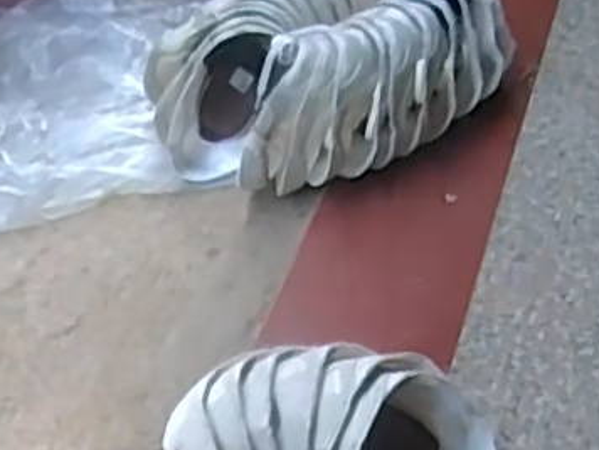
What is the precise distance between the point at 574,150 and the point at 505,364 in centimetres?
37.8

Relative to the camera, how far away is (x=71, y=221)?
127.0 cm

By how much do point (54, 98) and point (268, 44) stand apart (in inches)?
13.15

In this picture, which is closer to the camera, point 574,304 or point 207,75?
point 574,304

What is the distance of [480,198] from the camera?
124.6 cm

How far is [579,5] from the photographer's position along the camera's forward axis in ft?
5.060

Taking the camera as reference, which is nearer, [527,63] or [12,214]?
[12,214]

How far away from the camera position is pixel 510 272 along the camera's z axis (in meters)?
1.161

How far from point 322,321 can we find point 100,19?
69.4 cm

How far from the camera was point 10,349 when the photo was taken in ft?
3.722

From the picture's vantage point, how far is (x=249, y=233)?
1218 mm

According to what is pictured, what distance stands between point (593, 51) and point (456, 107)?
307 mm

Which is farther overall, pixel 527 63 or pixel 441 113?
pixel 527 63

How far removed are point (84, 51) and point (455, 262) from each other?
68.1 cm

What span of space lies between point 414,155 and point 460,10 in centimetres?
21.7

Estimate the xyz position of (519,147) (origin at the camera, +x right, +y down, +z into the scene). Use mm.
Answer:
(301, -105, 1319)

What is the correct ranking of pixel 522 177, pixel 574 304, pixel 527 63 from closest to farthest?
pixel 574 304, pixel 522 177, pixel 527 63

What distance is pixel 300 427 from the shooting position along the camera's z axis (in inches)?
34.75

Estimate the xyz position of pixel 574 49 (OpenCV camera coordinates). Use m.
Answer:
(0.416, -0.263, 1.460)

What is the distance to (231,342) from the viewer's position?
1.099 metres

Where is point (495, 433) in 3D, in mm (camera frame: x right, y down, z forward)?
(206, 219, 996)

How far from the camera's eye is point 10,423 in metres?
1.066

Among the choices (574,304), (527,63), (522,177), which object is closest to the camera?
(574,304)
